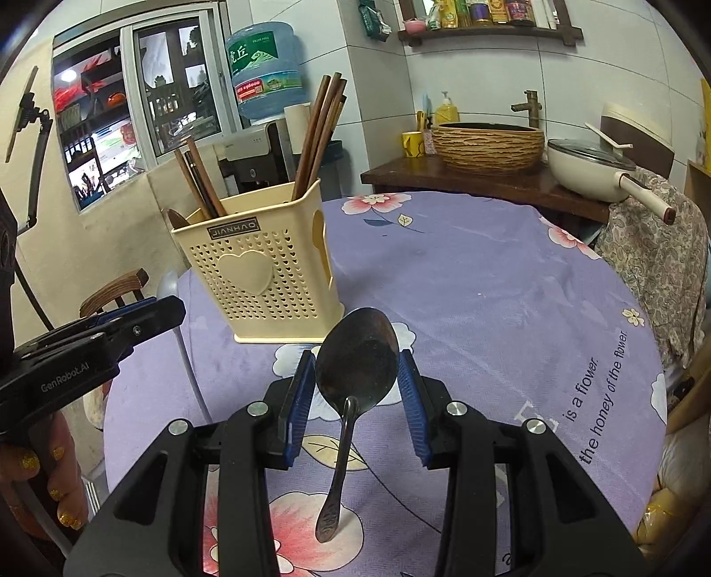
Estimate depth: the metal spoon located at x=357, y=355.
0.11 m
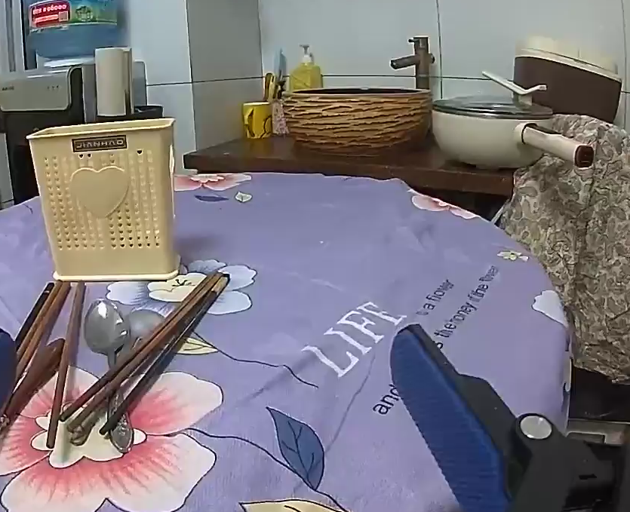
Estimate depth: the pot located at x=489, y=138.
0.86 m
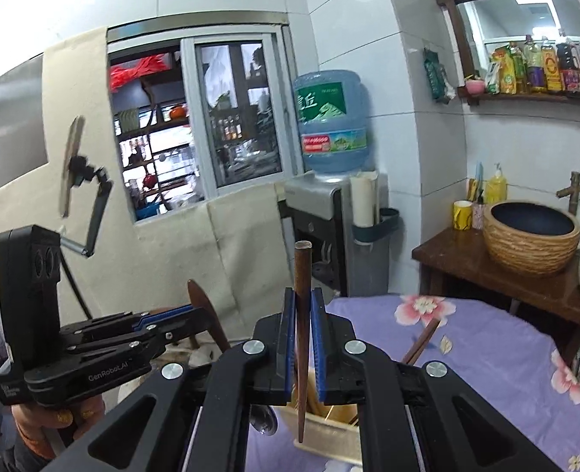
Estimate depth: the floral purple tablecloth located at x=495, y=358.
0.37 m
